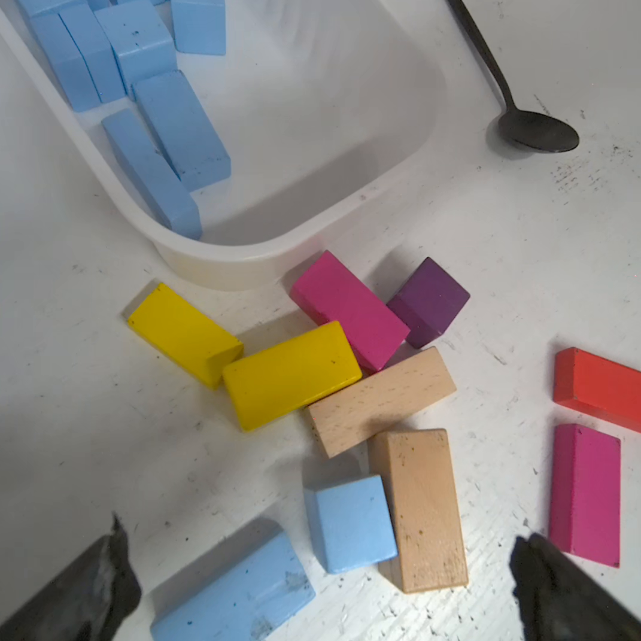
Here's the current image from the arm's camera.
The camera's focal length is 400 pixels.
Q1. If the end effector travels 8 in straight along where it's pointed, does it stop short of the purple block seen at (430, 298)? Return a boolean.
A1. false

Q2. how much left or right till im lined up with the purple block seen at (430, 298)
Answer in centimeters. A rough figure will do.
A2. Roughly 6 cm right.

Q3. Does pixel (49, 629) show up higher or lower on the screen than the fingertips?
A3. Pixel (49, 629) is lower in the frame.

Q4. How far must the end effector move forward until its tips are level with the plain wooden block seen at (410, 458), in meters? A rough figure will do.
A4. Still 0.07 m.

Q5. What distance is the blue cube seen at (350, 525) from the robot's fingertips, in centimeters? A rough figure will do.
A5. About 7 cm straight-line.

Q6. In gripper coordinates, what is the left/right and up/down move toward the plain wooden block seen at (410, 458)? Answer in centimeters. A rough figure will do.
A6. Shift 4 cm right and 4 cm down.

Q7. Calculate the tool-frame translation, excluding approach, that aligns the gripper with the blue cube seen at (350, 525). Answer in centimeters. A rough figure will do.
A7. It's 1 cm right and 5 cm down.

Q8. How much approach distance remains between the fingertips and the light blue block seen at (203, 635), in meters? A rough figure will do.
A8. Roughly 0.03 m.

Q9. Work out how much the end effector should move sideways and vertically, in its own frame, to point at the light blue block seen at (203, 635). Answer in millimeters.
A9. It's 45 mm left and 84 mm down.

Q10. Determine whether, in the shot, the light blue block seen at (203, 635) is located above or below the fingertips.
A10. The light blue block seen at (203, 635) appears below the fingertips in the shot.

